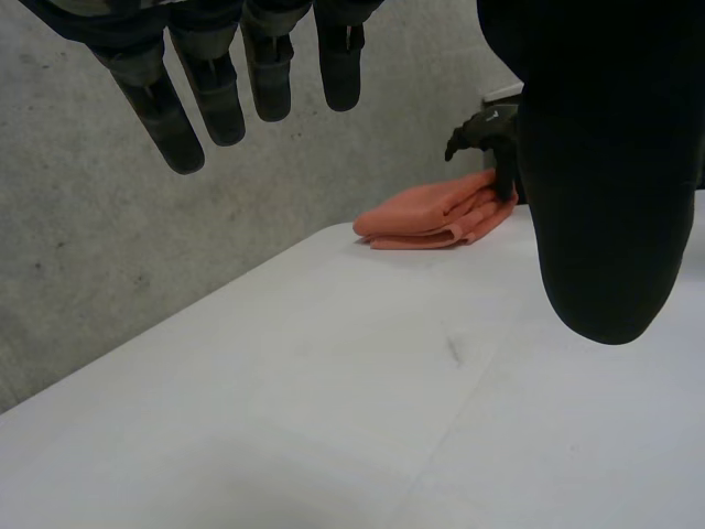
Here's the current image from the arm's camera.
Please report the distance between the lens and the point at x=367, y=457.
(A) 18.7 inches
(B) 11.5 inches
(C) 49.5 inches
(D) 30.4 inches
(B)
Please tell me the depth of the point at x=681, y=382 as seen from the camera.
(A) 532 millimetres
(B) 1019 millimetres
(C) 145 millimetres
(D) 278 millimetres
(D)
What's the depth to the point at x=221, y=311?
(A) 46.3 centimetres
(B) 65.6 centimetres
(B)
